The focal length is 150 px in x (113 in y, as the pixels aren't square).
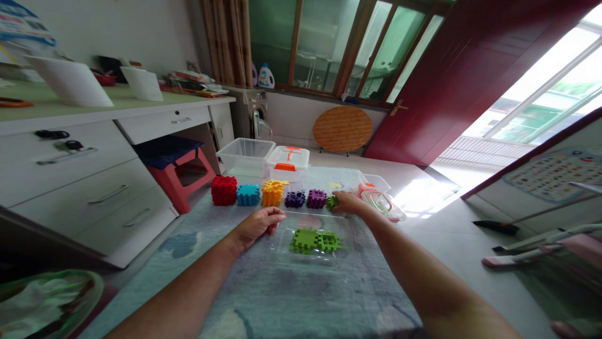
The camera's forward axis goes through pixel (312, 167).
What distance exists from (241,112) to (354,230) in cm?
142.1

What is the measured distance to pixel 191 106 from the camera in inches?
28.91

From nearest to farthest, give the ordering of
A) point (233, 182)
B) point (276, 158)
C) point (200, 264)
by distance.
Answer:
point (200, 264)
point (233, 182)
point (276, 158)

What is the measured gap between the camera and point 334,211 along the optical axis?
1.489 ft

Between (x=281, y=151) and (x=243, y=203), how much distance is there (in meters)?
0.307

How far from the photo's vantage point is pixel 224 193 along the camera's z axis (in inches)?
15.05

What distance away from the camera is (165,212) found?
784 millimetres

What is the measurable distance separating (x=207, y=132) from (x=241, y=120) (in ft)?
1.299

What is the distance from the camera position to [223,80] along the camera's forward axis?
159.0 cm

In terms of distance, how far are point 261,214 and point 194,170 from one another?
131.7 cm

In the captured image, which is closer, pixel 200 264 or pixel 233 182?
pixel 200 264

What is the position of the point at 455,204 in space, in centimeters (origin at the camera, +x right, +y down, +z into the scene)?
(170.8, 59.5, 174.8)

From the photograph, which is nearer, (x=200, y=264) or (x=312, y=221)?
(x=200, y=264)

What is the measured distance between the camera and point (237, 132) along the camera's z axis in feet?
4.416

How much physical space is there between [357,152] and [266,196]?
211.0cm

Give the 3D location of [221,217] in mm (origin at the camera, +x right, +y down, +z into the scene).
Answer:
(-241, 174, 383)

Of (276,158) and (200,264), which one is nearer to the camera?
(200,264)

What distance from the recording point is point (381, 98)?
2.043 meters

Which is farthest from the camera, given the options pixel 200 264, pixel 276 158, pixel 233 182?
pixel 276 158

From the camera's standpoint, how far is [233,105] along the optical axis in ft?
3.961

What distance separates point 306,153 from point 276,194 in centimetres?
28.3

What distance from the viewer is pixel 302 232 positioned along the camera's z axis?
1.159 ft

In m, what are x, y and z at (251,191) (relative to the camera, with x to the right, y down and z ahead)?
(-0.171, 0.088, 0.406)
